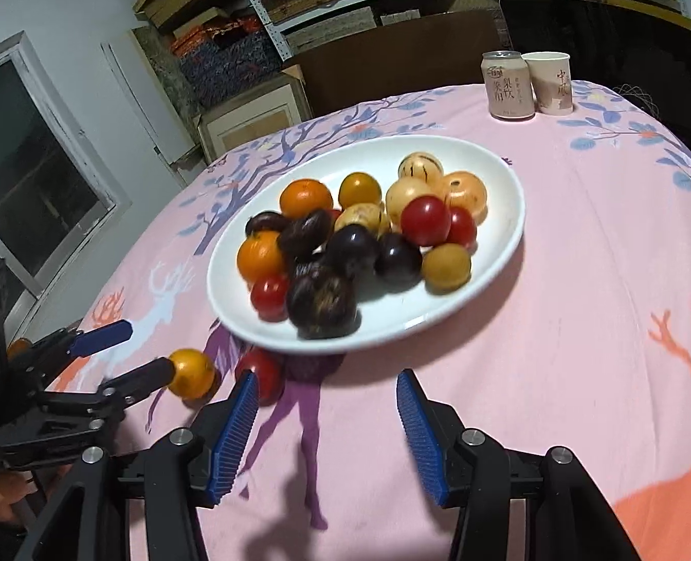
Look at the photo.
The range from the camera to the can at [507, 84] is 30 centimetres.
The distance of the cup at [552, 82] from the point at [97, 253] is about 155 centimetres.
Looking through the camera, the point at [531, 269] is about 18 centimetres away.
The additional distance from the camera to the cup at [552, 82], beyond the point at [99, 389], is 16 centimetres.
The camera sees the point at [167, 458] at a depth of 6 centimetres.
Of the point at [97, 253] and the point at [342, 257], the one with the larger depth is the point at [97, 253].
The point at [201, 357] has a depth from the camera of 20 centimetres.
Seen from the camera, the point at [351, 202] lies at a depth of 26 centimetres.
